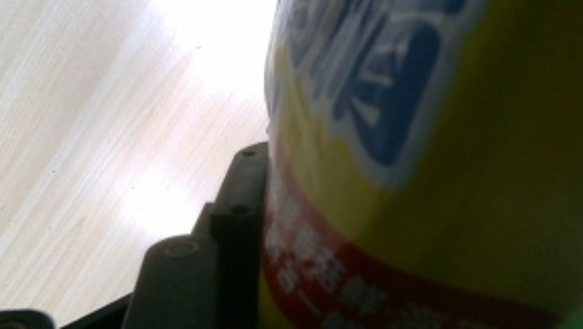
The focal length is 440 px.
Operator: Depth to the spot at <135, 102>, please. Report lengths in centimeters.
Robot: 25.4 centimeters
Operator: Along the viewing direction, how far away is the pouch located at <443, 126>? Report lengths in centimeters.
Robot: 4.9 centimeters
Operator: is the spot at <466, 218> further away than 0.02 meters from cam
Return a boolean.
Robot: True
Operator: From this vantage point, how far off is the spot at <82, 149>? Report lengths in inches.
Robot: 9.6 inches
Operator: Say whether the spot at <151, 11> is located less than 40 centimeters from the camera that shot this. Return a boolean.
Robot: True
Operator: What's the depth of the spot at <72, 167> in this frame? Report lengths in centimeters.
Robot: 24.5 centimeters
